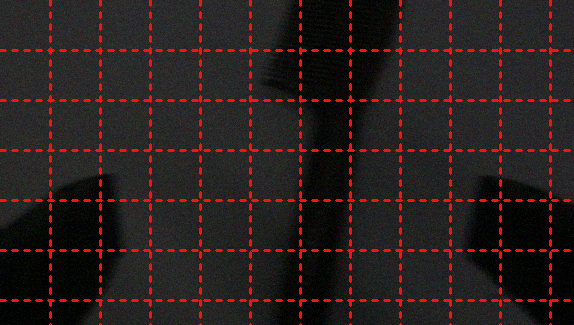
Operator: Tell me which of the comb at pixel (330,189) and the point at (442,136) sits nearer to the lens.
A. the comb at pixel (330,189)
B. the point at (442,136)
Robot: A.
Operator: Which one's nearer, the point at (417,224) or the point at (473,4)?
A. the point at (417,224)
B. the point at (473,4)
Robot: A.
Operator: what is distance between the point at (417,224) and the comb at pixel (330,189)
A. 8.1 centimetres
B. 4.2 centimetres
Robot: B.
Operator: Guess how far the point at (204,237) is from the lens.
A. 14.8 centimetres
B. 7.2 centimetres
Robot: A.
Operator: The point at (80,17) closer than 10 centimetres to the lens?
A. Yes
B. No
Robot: B.
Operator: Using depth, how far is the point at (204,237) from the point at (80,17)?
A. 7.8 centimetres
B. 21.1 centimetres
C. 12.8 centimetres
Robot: C.
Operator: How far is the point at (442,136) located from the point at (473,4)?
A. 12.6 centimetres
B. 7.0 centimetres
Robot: B.
